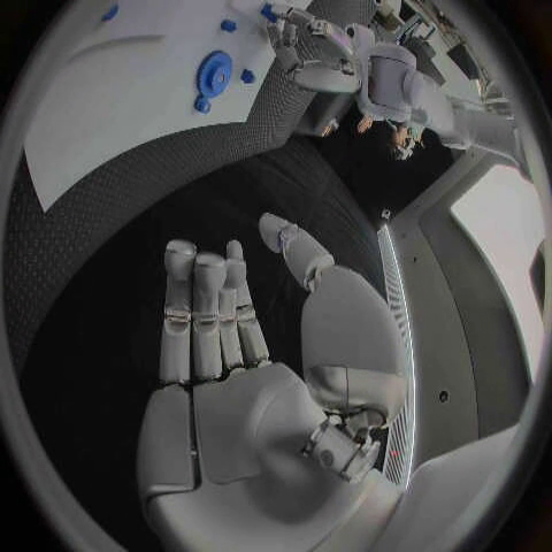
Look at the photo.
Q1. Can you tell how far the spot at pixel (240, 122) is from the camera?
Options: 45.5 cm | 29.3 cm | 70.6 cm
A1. 29.3 cm

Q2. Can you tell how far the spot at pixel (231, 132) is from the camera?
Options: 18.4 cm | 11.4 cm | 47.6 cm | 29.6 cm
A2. 29.6 cm

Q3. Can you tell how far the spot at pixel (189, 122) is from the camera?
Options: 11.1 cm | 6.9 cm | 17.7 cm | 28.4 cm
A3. 17.7 cm

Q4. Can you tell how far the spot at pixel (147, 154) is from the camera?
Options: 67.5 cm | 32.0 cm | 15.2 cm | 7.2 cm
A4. 15.2 cm

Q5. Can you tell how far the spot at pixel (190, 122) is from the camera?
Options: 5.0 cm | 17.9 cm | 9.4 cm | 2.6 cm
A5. 17.9 cm

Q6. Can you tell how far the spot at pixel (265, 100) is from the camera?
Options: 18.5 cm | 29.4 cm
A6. 29.4 cm

